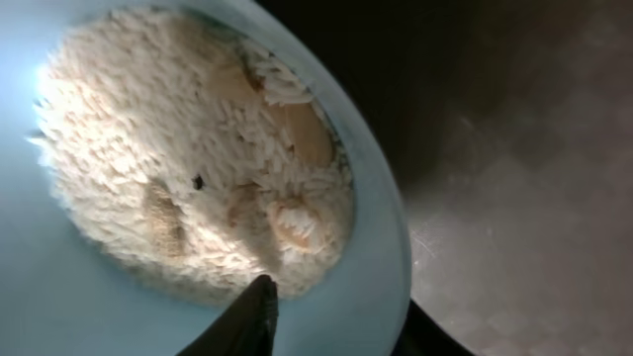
Q: Tell me the distance from the viewpoint to the point at (282, 145).
A: Roughly 3.2 inches.
Q: How far is the point at (180, 299) from the point at (162, 279)?
A: Somewhere around 0.4 inches.
Q: Can you tell how far the point at (180, 299) is from the camera?
A: It's 4.4 inches away.
Q: Checking: how far is the point at (41, 83) from my camera right now?
A: Its depth is about 3.2 inches.
Q: Which is closest to the camera between the point at (306, 170) and the point at (162, 279)?
A: Pretty sure it's the point at (306, 170).
Q: Between the point at (41, 83) and the point at (75, 276), how far is it?
A: Roughly 2.3 inches in a straight line.
Q: How far away does the point at (348, 135) sit from the point where this was shot?
A: 3.2 inches, roughly.
